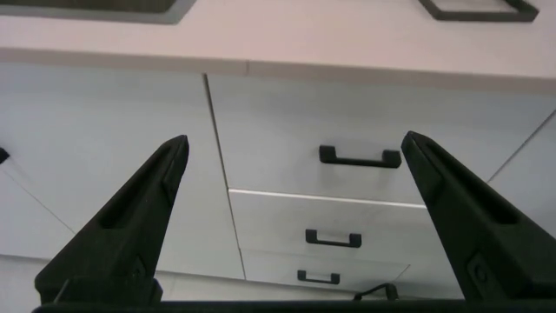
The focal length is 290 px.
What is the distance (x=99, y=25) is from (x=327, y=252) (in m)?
0.504

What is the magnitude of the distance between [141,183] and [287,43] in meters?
0.247

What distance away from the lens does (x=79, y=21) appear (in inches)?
12.54

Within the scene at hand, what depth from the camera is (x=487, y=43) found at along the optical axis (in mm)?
309

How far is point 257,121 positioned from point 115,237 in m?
0.267

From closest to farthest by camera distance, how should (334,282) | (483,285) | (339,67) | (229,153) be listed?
(483,285), (339,67), (229,153), (334,282)

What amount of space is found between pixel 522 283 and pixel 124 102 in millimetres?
357

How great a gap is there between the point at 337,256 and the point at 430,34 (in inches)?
16.43

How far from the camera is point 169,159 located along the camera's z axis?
10.9cm

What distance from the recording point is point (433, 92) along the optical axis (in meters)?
0.282

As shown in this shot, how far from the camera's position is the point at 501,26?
1.124 feet

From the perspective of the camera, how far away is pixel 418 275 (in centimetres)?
59.6

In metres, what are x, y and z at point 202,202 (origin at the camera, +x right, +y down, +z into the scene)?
(-0.119, 0.066, 0.459)

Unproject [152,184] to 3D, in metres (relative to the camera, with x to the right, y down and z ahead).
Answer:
(-0.042, 0.008, 0.096)

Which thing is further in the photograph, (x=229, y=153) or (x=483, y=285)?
(x=229, y=153)

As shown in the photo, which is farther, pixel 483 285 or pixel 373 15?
pixel 373 15

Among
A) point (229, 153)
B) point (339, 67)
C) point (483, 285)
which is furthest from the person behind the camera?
point (229, 153)

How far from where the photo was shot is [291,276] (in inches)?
25.76

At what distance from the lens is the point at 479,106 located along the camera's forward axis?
29.3cm

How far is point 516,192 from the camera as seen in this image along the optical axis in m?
0.397

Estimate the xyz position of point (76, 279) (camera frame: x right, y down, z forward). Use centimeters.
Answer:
(-4.5, 2.7, 6.4)

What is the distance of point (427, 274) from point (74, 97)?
684 mm

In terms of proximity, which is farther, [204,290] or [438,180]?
[204,290]
